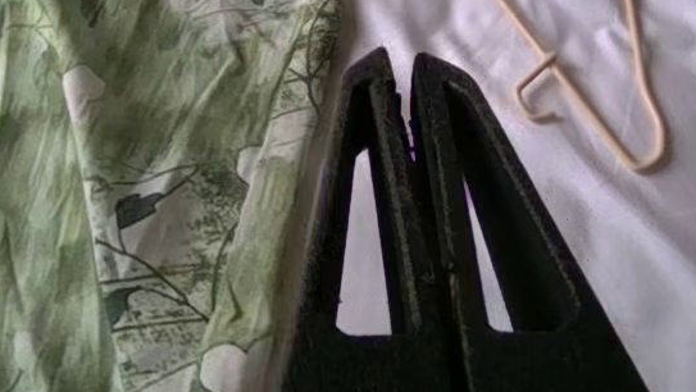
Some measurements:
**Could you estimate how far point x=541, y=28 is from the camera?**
41.2 centimetres

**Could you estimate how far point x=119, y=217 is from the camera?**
36.6 centimetres

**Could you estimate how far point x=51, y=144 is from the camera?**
39.8 centimetres

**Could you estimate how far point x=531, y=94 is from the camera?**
39.7 centimetres

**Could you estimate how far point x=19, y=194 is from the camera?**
38.9 centimetres

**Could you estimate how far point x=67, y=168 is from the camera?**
39.2 centimetres

